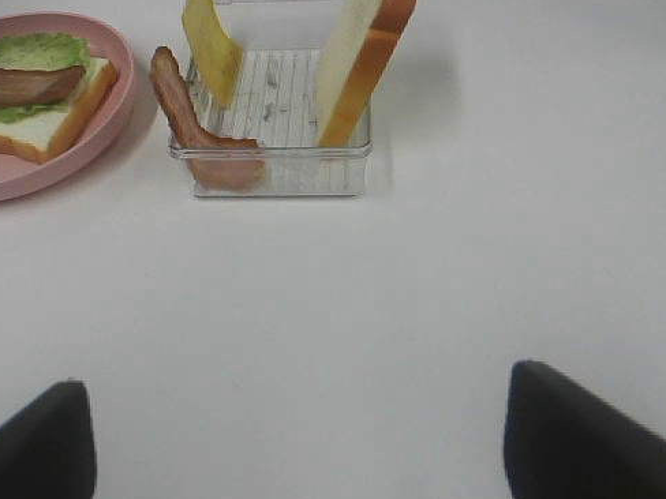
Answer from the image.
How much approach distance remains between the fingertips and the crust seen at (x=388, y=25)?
331mm

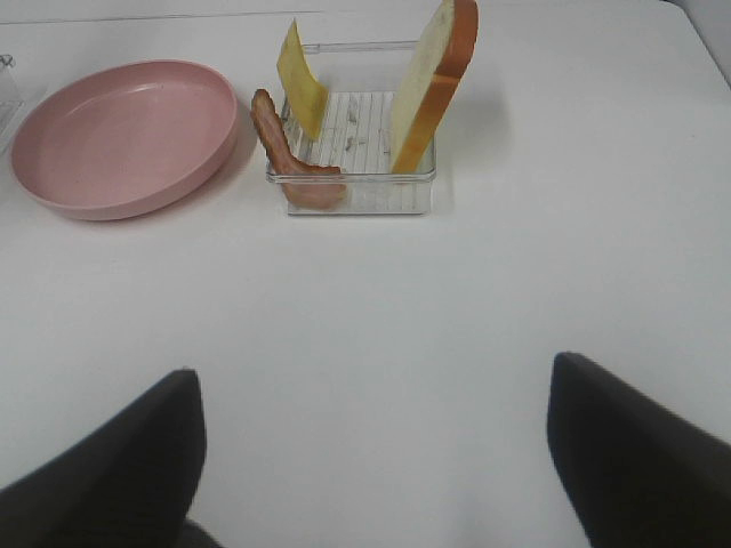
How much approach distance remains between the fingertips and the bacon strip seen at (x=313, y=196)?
346mm

